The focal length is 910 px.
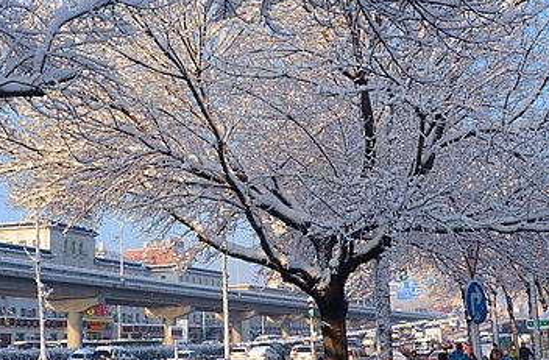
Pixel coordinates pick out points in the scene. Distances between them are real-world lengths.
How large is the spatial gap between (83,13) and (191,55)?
25.5 feet

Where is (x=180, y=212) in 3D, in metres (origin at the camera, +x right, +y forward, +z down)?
(-2.15, 20.72, 0.74)

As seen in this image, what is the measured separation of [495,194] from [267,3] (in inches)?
417

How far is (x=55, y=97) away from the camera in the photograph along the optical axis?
13.5 meters

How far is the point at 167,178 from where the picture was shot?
1881 cm

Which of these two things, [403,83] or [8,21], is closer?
[8,21]

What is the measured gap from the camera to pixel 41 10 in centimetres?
1819

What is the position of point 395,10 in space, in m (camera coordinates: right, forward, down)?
(1.24, 9.56, -1.76)

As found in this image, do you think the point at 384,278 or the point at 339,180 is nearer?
the point at 339,180

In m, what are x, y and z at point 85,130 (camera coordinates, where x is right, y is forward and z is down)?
(-3.81, 18.03, -0.99)

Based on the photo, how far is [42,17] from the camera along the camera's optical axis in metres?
15.2

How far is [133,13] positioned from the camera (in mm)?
16880

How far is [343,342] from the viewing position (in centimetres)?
2024

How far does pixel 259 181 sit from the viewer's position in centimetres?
1834

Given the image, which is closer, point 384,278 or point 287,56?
point 287,56

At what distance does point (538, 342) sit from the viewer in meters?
46.2

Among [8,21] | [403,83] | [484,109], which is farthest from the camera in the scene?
[484,109]

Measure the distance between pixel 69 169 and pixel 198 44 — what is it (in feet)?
13.0

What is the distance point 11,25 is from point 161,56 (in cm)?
634

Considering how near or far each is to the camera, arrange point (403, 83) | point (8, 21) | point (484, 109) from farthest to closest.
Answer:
point (484, 109)
point (403, 83)
point (8, 21)

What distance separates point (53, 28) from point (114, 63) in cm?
1003

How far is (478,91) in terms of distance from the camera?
1830cm

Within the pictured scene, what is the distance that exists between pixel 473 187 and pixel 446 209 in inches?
103
